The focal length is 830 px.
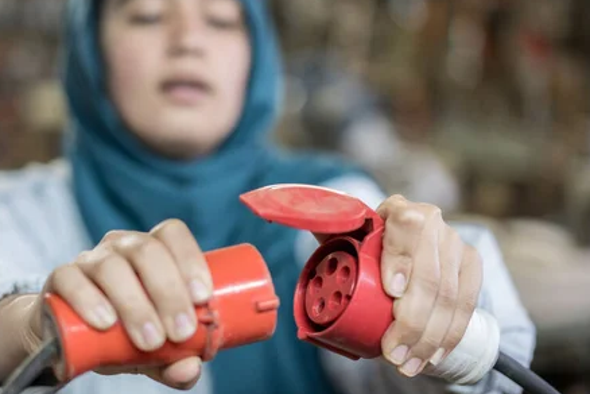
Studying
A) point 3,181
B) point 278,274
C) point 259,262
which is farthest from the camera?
point 3,181

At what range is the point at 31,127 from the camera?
7.22 ft

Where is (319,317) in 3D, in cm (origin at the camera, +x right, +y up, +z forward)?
(1, -5, 33)

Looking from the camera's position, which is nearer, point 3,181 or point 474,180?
point 3,181

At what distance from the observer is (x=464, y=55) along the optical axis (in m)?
1.76

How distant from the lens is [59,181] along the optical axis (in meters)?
0.79

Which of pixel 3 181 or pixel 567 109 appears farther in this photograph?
pixel 567 109

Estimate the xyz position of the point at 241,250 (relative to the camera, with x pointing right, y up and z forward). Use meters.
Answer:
(-0.02, -0.02, 0.33)

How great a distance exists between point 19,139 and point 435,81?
1109 millimetres

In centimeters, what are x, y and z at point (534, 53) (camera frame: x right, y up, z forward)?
(43, 26, 152)

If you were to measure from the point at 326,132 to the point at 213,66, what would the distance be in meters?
1.20

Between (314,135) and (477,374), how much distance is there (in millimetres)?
1619

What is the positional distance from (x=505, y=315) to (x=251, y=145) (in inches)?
14.4

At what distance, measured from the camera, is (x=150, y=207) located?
2.37 ft

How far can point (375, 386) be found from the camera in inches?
25.5

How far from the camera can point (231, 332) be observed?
1.03ft

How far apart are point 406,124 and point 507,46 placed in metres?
0.35

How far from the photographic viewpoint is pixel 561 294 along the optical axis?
1.17 metres

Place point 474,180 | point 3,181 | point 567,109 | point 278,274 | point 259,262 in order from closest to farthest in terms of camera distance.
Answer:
point 259,262 < point 278,274 < point 3,181 < point 567,109 < point 474,180

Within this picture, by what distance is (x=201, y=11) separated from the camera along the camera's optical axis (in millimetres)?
704

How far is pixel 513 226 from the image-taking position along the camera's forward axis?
1.39 meters

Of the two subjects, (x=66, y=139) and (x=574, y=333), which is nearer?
(x=66, y=139)

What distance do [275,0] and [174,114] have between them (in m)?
2.07
